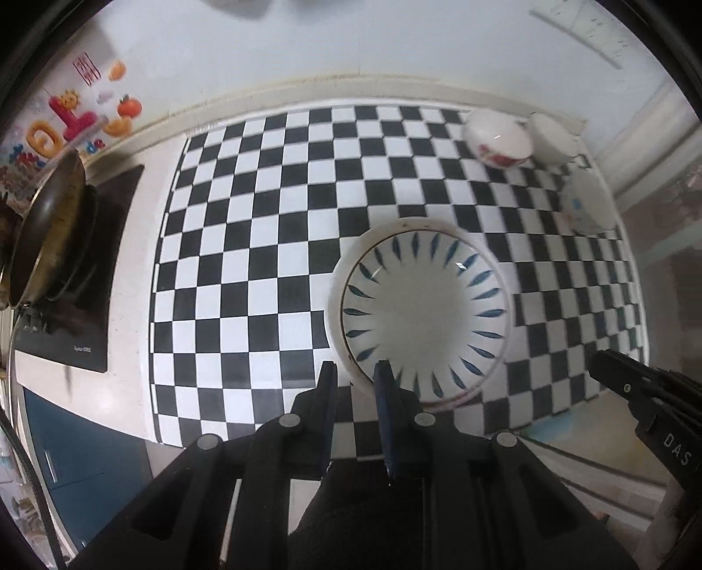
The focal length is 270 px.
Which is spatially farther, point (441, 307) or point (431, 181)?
point (431, 181)

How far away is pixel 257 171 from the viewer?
0.370 metres

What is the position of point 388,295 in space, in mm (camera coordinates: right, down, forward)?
(43, -2, 305)

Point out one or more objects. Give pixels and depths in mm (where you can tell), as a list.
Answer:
- blue-leaf plate (424, 316): 301 mm
- checkered mat (263, 246): 343 mm
- white plate (336, 325): 279 mm
- metal pan (48, 233)

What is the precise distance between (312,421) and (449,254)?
27.6 cm

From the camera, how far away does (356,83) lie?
1.239 ft

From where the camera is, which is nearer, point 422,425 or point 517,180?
point 422,425

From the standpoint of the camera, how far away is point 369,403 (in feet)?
0.987

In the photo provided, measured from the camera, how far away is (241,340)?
317 mm

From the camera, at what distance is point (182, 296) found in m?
0.330

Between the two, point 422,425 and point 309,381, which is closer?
point 422,425

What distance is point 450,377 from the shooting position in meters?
0.282

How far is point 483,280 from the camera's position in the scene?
11.68 inches

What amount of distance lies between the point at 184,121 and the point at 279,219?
0.355 meters

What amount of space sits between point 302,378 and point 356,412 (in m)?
0.076

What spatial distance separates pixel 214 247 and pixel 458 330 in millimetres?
341

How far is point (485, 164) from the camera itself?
374 mm

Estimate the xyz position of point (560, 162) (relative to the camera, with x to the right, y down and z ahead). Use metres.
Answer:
(0.392, -0.251, 0.340)
